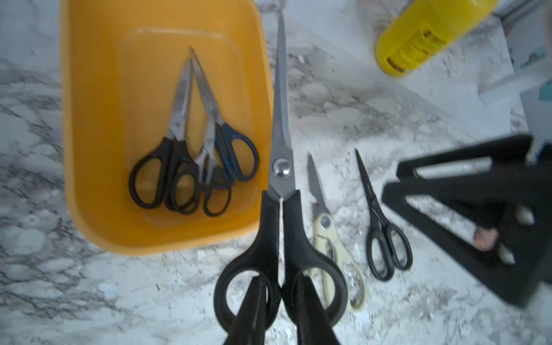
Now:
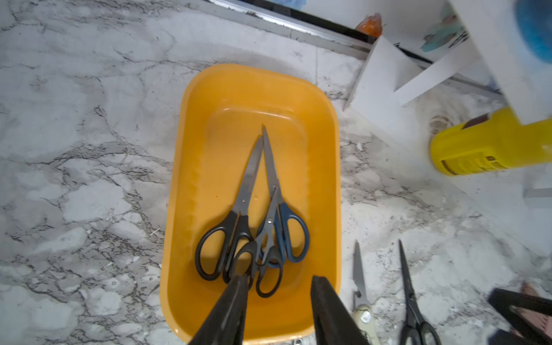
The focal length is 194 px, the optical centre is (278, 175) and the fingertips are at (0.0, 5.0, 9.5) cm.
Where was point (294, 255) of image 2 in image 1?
[243, 174]
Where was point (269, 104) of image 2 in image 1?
[192, 22]
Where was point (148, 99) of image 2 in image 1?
[42, 21]
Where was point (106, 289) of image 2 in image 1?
[23, 227]
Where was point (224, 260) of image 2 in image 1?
[163, 186]
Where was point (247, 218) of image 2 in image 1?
[185, 143]
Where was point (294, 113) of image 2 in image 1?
[223, 29]
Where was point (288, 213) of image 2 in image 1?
[232, 134]
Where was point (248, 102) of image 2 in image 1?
[167, 21]
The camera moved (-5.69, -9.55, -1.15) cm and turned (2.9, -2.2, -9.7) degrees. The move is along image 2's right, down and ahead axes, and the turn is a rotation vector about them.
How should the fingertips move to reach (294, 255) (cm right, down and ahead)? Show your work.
Same point in image 1: (243, 174)
Lens distortion: small
Corrected for the turn = (243, 174) rotated by (-2.9, 2.2, 9.7) degrees = (250, 179)
Shift in y = 179 - 255 = -76 px
Pixels from centre = 179 - 175 = 4 px
Depth = (focal length * move down - pixels from centre * move ahead) / shift = (194 * (-9.55) - 4 * (-1.15)) / (-76) = (-1852.7 - (-4.6)) / (-76) = -1848.1 / (-76) = 24.3 cm
Right of the camera: about 2.0 cm
Down from the camera: about 9.3 cm
From the fingertips = (right, down, depth) - fingertips = (2.0, 9.3, 24.3) - (0.0, 5.0, 9.5) = (2.0, 4.3, 14.8) cm
Between the fingers? no
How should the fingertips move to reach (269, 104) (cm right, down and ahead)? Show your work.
Same point in image 1: (192, 22)
Lens distortion: small
Corrected for the turn = (192, 22) rotated by (-2.9, 2.2, 9.7) degrees = (228, 28)
Shift in y = 28 - 104 = -76 px
Pixels from centre = 28 - 175 = -147 px
Depth = (focal length * move down - pixels from centre * move ahead) / shift = (194 * (-9.55) - (-147) * (-1.15)) / (-76) = (-1852.7 - 169.05) / (-76) = -2021.75 / (-76) = 26.6 cm
Right of the camera: about -1.3 cm
Down from the camera: about -9.2 cm
From the fingertips = (right, down, depth) - fingertips = (-1.3, -9.2, 26.6) - (0.0, 5.0, 9.5) = (-1.3, -14.2, 17.1) cm
Between the fingers? no
